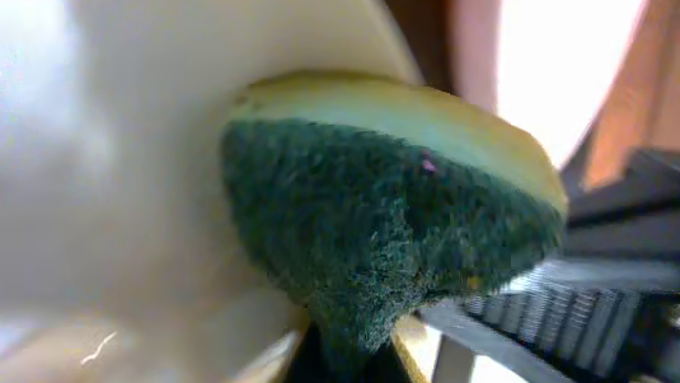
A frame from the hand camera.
distance from camera to the green-and-yellow sponge at 374,242	7.0 centimeters
point 403,257 ↔ point 550,317 distance	6.3 centimeters
point 670,321 to point 116,6 depth separation	3.8 centimeters
